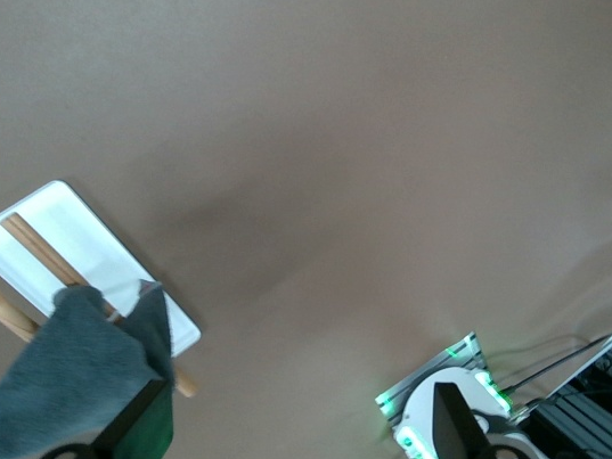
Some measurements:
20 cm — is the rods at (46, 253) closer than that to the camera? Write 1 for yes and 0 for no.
0
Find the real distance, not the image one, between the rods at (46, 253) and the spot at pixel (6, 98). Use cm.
16.2 cm
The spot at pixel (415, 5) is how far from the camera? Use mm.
516 mm
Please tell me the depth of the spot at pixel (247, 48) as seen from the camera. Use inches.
18.6 in
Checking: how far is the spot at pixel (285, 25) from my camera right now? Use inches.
18.8 in
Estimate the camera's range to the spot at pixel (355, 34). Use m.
0.504 m
